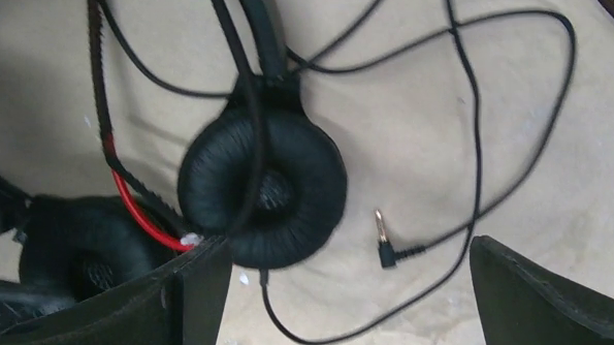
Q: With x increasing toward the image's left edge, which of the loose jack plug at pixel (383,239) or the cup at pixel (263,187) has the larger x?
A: the cup
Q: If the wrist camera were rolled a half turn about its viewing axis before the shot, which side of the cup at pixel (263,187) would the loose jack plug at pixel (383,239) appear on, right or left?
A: left
